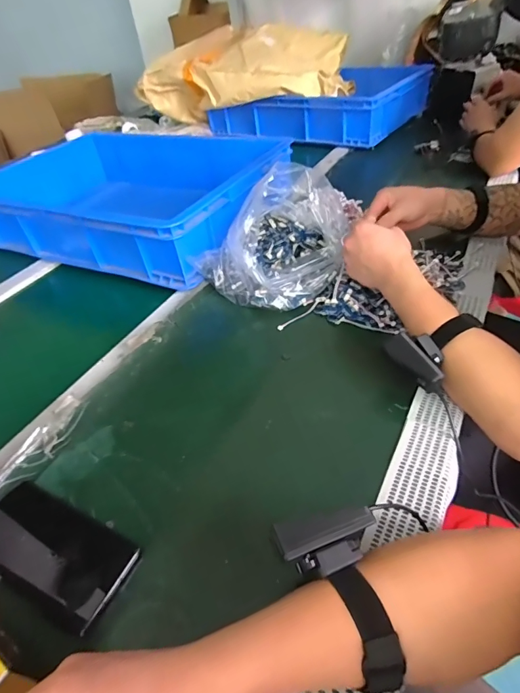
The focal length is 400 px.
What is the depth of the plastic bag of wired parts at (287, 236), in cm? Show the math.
Endpoints: (328, 179), (234, 303)
Real span: about 24.5 cm
Span in the image = sqrt((328 - 234)^2 + (303 - 179)^2) = 156 px
Depth = focal length * real span / span in the image = 400 * 24.5 / 156 = 62.8 cm
